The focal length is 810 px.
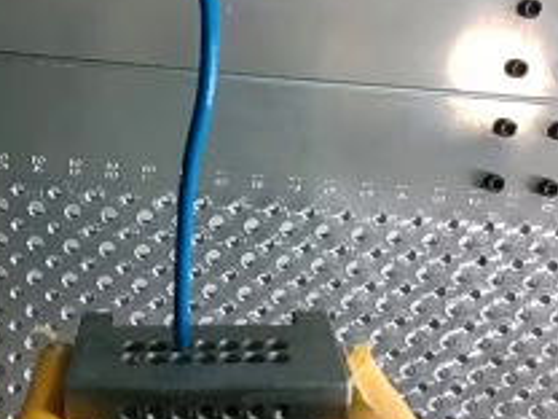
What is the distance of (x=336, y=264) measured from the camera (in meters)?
0.460

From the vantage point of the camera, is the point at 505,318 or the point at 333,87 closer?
the point at 333,87

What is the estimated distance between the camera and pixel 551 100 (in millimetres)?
450

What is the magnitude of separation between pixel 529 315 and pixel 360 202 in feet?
0.399

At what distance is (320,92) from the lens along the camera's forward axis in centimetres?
43.5

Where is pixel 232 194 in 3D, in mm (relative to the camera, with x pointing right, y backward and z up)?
(-26, -444, 8)

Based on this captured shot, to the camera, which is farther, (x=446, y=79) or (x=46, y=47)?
(x=446, y=79)

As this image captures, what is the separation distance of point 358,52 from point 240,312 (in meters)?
0.156

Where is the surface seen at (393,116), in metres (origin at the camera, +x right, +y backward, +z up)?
(0.060, -0.443, 0.049)

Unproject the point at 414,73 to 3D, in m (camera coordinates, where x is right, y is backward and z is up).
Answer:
(0.070, -0.438, 0.070)

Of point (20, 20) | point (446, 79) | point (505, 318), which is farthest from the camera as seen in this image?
point (505, 318)

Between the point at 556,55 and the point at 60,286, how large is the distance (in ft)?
0.959

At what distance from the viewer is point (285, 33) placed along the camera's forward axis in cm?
42.6

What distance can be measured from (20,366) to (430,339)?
240 millimetres

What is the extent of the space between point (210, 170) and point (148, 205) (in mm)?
39

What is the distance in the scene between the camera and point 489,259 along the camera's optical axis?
0.469 metres

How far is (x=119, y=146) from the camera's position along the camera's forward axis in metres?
0.431

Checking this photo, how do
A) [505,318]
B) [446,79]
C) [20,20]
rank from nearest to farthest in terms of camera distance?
[20,20] → [446,79] → [505,318]

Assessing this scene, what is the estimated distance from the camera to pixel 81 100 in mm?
423

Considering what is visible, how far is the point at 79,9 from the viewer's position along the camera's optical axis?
16.21 inches

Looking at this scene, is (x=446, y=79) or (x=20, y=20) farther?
(x=446, y=79)

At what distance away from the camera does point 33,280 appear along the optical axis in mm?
445

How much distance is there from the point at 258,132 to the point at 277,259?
7.2cm
